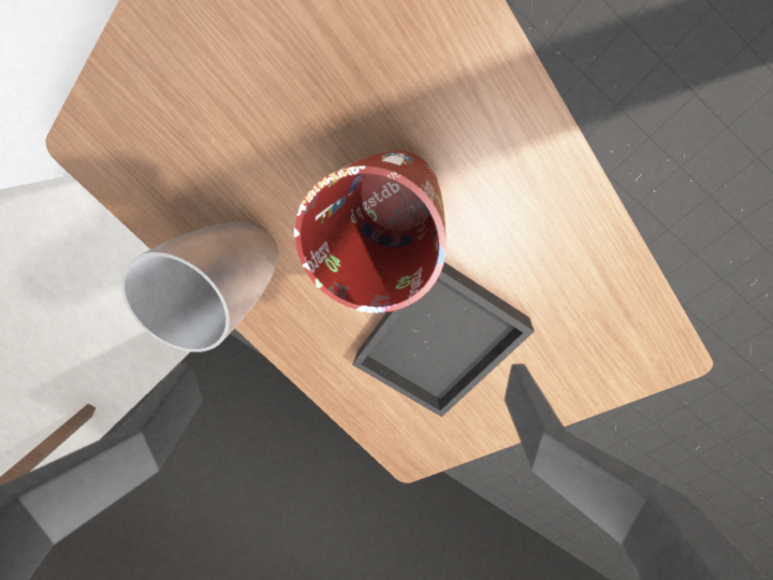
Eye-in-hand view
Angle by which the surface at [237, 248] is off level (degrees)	86
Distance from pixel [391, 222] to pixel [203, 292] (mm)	203
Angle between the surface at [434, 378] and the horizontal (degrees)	0
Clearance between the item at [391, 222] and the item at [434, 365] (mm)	26
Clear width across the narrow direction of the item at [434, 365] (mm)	112
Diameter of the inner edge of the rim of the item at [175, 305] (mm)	86
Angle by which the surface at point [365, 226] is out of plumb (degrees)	5
